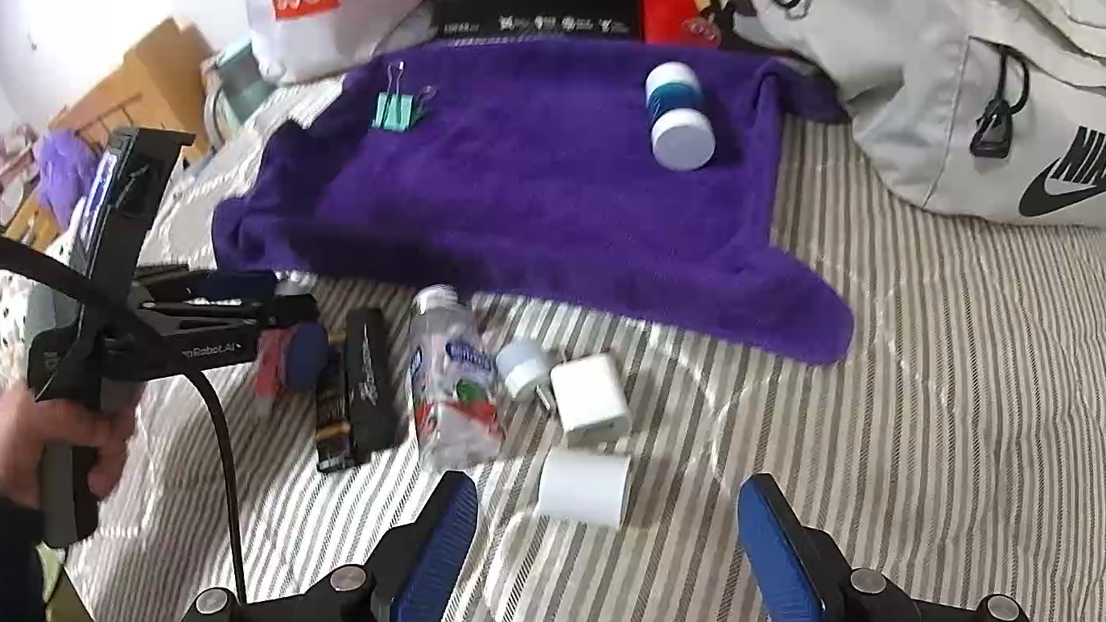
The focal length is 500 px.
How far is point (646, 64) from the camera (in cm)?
31.1
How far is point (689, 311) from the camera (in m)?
0.218
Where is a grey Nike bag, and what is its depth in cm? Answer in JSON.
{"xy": [913, 18], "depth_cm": 17.7}
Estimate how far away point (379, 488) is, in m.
0.204
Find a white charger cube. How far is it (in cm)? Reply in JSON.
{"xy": [587, 388], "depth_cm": 19.7}
